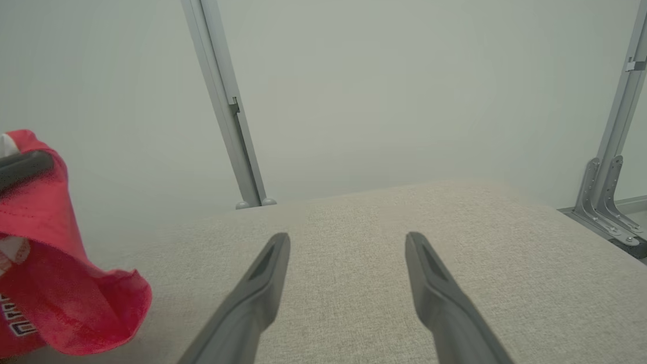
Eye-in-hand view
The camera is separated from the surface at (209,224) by 41.5 cm.
